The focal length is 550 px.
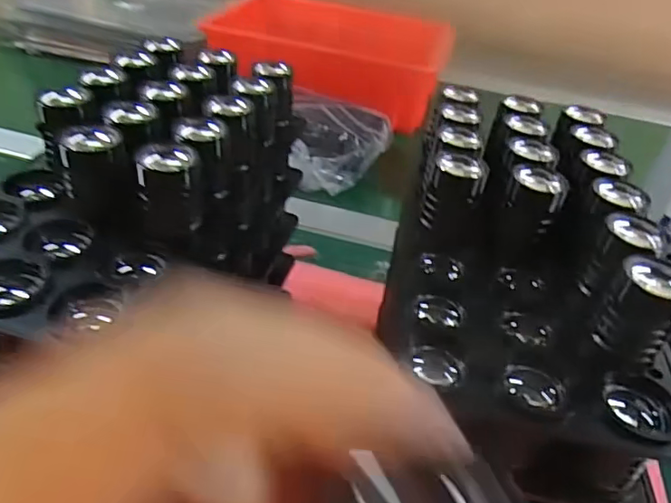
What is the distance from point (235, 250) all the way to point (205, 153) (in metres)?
0.071

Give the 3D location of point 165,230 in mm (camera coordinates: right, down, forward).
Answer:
(-65, -8, 209)

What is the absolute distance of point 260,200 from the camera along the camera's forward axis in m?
0.291

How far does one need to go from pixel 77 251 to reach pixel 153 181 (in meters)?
0.039

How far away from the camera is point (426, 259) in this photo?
22.3 centimetres

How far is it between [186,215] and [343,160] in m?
0.315

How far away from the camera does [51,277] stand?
0.188m

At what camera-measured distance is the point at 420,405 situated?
0.097 meters

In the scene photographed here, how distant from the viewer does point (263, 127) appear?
0.274 m

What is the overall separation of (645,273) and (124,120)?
199mm

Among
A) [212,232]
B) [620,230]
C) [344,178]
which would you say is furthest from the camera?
[344,178]

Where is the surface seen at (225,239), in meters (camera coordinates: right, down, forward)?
(-0.053, -0.006, 0.260)

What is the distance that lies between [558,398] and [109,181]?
17.5 centimetres

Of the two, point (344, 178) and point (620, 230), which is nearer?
point (620, 230)

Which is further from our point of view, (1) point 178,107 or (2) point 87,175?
(1) point 178,107

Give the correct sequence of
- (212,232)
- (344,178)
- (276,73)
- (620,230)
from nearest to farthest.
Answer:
(620,230) < (212,232) < (276,73) < (344,178)

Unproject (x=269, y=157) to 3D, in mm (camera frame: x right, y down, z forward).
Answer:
(-35, -50, 292)

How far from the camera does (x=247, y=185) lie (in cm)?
27.4

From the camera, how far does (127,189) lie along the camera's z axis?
0.205 m

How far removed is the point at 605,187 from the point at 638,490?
11.2 cm

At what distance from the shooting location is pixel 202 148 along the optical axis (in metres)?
0.214

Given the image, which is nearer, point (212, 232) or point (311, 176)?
point (212, 232)

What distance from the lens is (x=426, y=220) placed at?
0.235 meters
